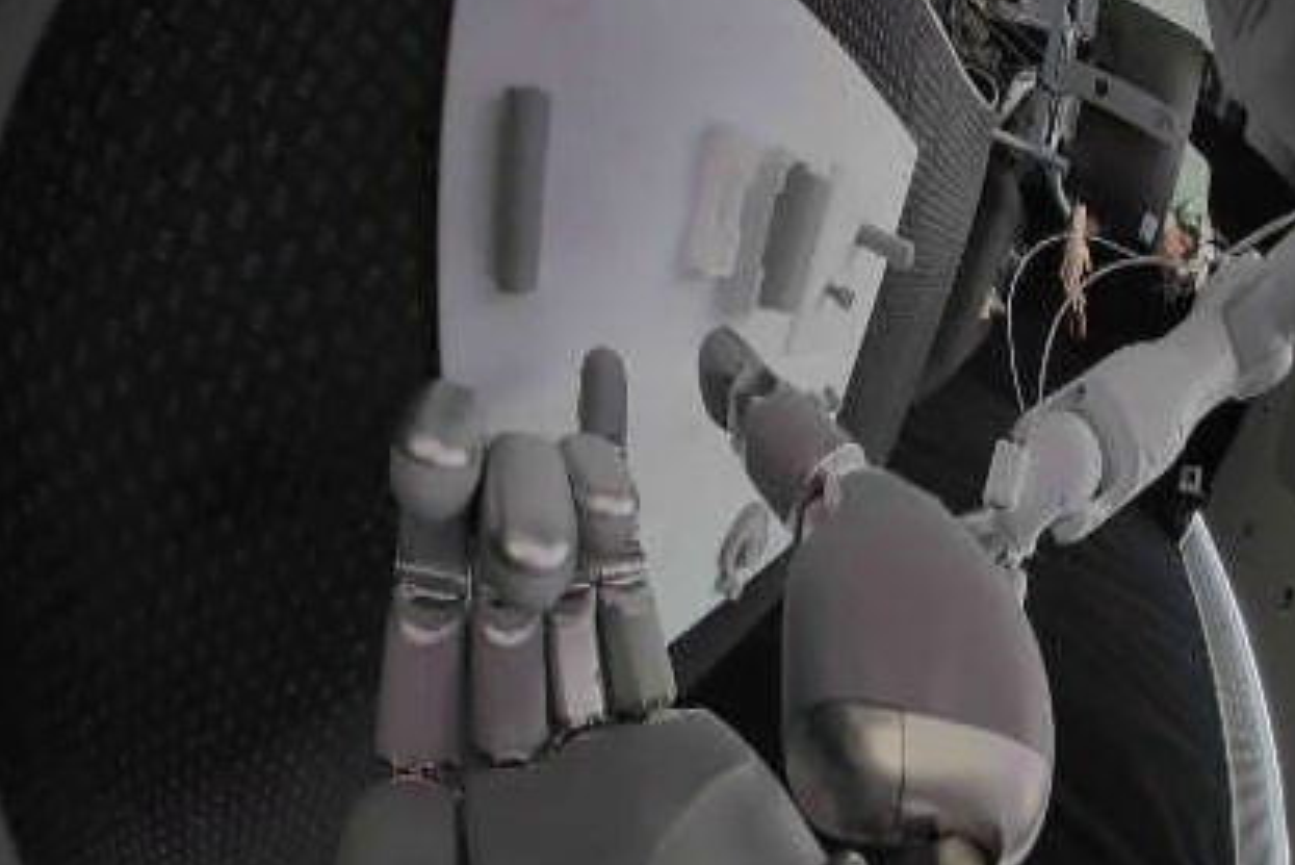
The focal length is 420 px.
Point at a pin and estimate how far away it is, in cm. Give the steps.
Location: (525, 185)
Edge pixels: (512, 292), (526, 87)
Span in pixels = sqrt((526 - 512)^2 + (292 - 87)^2) = 205 px
Real span ≈ 5.0 cm
Distance from the camera = focal length * real span / span in pixels = 420 * 5.0 / 205 = 10.2 cm
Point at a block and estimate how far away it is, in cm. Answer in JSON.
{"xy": [791, 235], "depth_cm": 18.5}
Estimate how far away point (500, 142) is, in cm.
10.6
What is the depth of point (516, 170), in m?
0.10
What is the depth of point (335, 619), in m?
0.13
